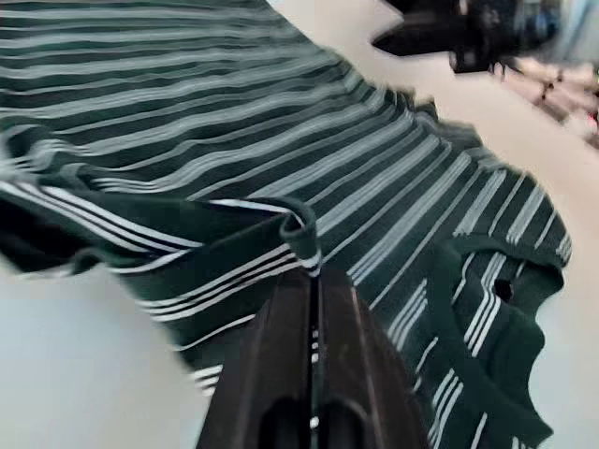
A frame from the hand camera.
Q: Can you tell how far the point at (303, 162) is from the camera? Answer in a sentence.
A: The point at (303, 162) appears at a camera distance of 8.0 in.
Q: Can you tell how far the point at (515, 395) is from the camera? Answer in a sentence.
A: The point at (515, 395) appears at a camera distance of 6.6 in.
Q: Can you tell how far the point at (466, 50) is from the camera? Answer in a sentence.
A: The point at (466, 50) appears at a camera distance of 9.5 in.
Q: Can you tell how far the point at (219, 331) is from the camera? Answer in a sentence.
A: The point at (219, 331) appears at a camera distance of 4.2 in.
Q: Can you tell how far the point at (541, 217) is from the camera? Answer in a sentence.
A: The point at (541, 217) appears at a camera distance of 10.8 in.
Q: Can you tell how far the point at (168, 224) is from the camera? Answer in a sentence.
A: The point at (168, 224) appears at a camera distance of 4.0 in.
